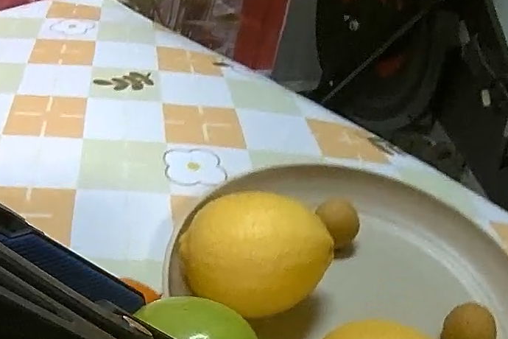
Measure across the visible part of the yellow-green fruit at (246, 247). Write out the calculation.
Physical span ≈ 6.1 cm
Endpoints: (191, 221), (319, 281)
Apparent span = √((319 - 191)² + (281 - 221)²) = 141 px
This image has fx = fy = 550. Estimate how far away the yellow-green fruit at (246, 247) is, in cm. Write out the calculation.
Distance from the camera = focal length · physical span / apparent span = 550 · 6.1 / 141 = 23.8 cm
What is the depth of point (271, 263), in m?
0.222
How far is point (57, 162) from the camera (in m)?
0.334
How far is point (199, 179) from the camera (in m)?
0.336
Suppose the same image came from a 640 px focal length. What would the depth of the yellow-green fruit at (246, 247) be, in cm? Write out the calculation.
Distance from the camera = focal length · physical span / apparent span = 640 · 6.1 / 141 = 27.7 cm
